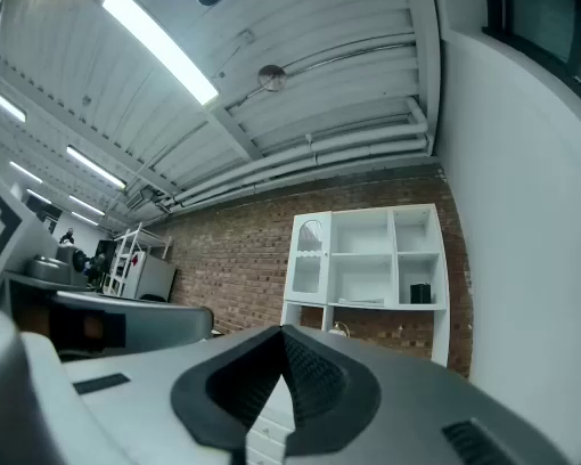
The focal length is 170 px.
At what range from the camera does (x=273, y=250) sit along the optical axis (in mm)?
1709

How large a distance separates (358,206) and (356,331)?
3.399 ft

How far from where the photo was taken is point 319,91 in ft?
4.32

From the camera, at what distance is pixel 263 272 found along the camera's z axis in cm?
164.7

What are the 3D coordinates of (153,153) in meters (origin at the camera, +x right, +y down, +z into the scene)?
(-2.079, -1.248, 2.101)

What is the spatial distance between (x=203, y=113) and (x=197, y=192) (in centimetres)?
133.8

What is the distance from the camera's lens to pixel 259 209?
207.4 centimetres

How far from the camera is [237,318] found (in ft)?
5.07

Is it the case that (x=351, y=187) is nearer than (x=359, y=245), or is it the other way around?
(x=359, y=245)

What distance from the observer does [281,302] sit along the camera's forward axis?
1.43 m

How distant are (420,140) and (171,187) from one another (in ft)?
11.99

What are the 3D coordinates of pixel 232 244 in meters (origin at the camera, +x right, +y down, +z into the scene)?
(-0.696, 0.141, 2.017)

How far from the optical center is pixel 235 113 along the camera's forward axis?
158.5 centimetres

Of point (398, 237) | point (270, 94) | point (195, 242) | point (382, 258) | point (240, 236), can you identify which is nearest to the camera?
point (382, 258)

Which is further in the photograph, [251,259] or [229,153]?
[229,153]

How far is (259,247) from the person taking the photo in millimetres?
1809

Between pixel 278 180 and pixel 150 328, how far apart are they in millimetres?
1942

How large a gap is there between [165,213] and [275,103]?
10.267ft

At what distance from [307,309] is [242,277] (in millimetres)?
792

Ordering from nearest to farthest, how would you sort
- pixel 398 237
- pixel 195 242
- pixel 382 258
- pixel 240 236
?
pixel 382 258
pixel 398 237
pixel 240 236
pixel 195 242

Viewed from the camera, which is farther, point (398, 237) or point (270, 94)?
point (270, 94)

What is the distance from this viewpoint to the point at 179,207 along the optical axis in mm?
2714

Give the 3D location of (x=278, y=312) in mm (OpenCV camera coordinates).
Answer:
(-102, 696, 1399)
